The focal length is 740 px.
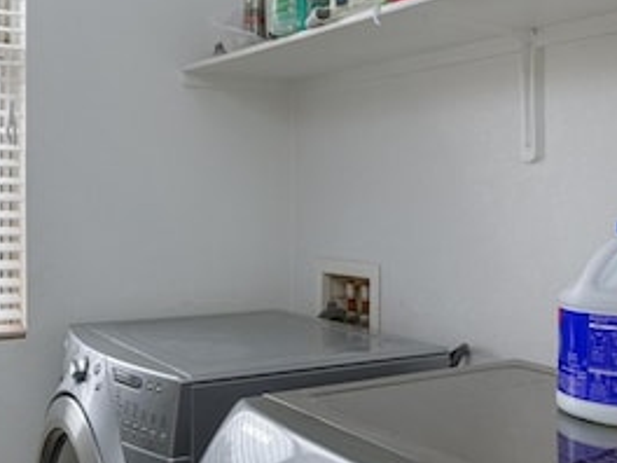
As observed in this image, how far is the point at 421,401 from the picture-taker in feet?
4.30

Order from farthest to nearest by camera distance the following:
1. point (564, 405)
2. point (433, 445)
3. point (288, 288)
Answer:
point (288, 288) > point (564, 405) > point (433, 445)

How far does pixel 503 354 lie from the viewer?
1.77 metres

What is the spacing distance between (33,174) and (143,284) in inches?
18.0

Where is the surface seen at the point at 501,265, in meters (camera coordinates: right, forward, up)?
(0.43, 1.78, -0.07)

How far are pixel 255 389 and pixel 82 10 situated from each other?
1206 mm

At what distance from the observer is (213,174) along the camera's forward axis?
89.6 inches

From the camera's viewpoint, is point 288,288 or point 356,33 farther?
point 288,288

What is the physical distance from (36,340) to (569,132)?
4.65 feet

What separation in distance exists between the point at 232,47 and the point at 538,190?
0.91 meters

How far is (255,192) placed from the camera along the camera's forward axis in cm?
237

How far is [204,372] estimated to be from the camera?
144cm

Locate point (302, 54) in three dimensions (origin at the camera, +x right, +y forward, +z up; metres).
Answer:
(-0.02, 1.94, 0.46)

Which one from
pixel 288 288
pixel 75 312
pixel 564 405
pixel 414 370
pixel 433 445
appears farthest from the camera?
pixel 288 288

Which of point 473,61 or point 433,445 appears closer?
point 433,445

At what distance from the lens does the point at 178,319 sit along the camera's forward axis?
2.14m

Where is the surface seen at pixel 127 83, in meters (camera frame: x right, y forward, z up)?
(-0.53, 2.10, 0.44)

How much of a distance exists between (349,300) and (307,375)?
692 millimetres

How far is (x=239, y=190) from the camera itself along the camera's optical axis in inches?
91.8

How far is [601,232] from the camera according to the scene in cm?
159

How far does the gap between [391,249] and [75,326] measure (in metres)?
0.88

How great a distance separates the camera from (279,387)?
4.94ft

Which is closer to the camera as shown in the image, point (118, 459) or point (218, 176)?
point (118, 459)
